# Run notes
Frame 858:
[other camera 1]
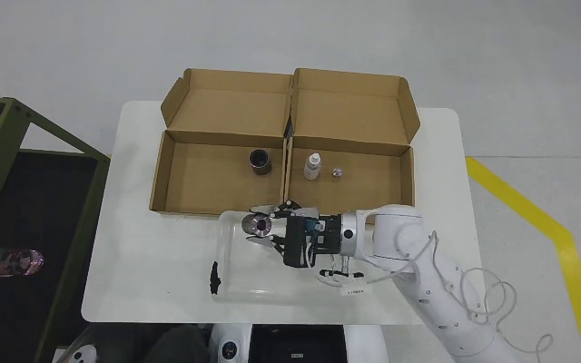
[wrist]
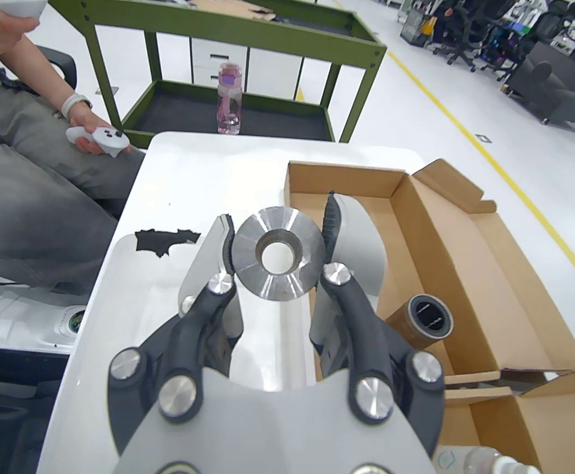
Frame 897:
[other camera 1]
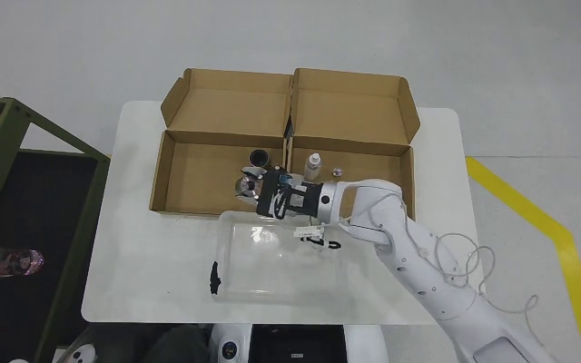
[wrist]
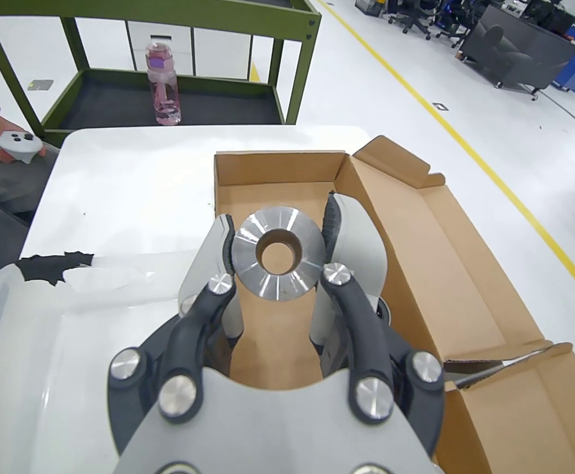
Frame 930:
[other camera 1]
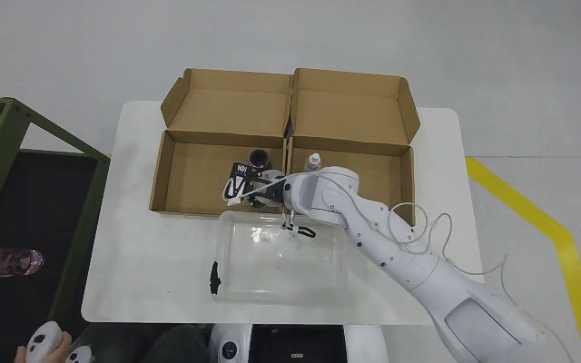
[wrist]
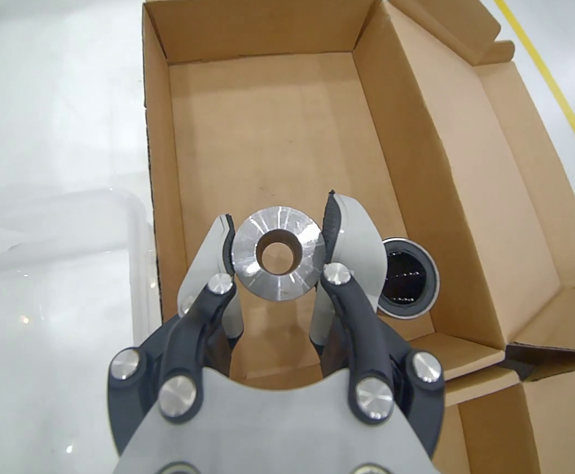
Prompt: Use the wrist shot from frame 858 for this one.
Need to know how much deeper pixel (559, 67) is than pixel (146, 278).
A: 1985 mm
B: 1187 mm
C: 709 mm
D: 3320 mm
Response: A: 1985 mm

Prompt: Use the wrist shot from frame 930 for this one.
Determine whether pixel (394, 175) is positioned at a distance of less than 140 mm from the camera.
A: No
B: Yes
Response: A: No

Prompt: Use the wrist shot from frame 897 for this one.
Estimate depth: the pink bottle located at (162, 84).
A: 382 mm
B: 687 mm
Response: B: 687 mm

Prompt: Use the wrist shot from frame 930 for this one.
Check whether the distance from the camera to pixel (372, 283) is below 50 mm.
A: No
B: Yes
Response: A: No

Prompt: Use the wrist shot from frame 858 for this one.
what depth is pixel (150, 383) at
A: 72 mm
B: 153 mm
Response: A: 72 mm

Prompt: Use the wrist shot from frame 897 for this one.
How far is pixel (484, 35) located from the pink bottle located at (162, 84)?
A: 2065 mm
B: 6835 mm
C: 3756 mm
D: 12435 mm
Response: C: 3756 mm

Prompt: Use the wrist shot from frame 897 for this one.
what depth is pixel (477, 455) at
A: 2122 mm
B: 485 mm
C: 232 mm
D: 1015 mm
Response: C: 232 mm

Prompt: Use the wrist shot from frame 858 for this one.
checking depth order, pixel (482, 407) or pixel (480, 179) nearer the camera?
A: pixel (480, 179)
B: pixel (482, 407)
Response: B: pixel (482, 407)

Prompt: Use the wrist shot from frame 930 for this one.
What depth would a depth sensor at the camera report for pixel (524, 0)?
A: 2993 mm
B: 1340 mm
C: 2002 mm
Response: B: 1340 mm

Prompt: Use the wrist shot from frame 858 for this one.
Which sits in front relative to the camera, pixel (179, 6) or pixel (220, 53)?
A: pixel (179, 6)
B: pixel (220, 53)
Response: A: pixel (179, 6)

